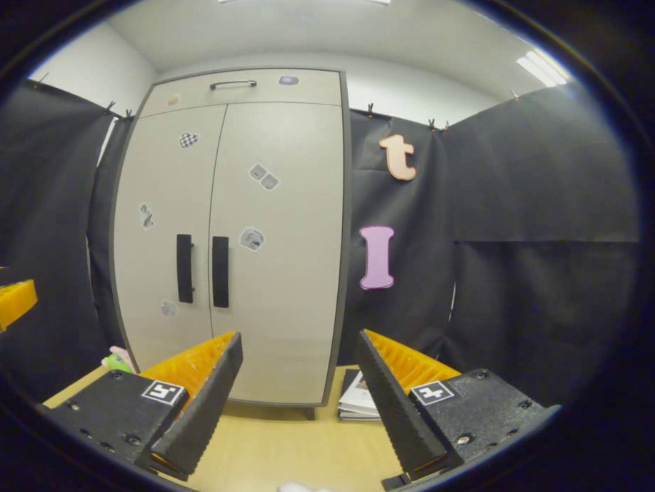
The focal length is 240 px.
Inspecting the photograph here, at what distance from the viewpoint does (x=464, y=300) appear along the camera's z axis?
1021 millimetres

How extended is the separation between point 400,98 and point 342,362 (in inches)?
67.65

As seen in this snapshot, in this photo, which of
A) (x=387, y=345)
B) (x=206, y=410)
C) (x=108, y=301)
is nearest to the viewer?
(x=206, y=410)

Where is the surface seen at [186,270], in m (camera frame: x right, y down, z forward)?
(-0.254, 0.051, 0.358)

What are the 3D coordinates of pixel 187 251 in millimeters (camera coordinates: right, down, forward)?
(-249, 11, 357)

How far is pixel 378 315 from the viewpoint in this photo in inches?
41.18

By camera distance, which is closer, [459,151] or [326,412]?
[326,412]

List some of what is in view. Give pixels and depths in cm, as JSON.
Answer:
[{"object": "door handles", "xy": [186, 269], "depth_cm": 35.8}]

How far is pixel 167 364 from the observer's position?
0.084 meters

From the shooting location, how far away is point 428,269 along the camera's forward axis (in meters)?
1.083

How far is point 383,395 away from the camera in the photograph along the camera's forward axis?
0.091 metres

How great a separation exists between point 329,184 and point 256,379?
50.0cm

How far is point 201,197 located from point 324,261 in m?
0.276

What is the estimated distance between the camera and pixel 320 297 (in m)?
0.429

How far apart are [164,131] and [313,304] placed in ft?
1.779

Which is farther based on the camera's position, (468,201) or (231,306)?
(468,201)

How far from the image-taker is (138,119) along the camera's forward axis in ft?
1.096

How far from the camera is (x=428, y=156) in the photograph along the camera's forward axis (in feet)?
3.559
